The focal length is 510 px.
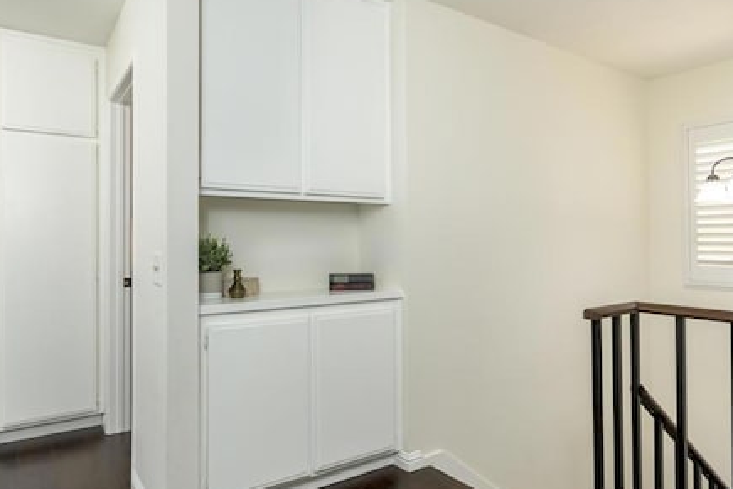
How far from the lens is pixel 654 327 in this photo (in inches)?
167

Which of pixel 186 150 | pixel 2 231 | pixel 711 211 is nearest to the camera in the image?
pixel 186 150

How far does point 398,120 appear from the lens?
109 inches

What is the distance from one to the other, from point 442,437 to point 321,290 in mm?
1039

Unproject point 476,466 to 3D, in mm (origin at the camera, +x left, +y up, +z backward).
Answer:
(-628, -1263, -2971)

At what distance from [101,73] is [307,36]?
5.34 ft

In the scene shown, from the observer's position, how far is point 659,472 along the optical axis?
2.35m

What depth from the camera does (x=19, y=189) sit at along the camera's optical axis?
3.07 meters

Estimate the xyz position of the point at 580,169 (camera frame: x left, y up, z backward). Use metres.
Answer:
(-1.55, 0.55, -3.68)

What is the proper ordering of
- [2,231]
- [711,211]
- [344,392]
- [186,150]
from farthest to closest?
[711,211] > [2,231] > [344,392] > [186,150]

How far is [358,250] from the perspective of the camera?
309 cm

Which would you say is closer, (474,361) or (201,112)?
(201,112)

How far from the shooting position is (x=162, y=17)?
2048 mm

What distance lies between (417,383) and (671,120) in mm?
3133

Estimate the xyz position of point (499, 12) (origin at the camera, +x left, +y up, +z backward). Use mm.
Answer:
(-783, 1364, -2956)

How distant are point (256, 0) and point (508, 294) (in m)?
2.16

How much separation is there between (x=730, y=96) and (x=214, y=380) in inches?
162

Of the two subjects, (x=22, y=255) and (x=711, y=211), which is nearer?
(x=22, y=255)

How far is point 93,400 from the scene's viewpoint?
3.31m

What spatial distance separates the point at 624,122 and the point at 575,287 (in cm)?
146

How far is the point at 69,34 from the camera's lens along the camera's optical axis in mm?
3097

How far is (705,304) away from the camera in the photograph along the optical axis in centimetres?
395

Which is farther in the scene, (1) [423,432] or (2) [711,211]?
(2) [711,211]
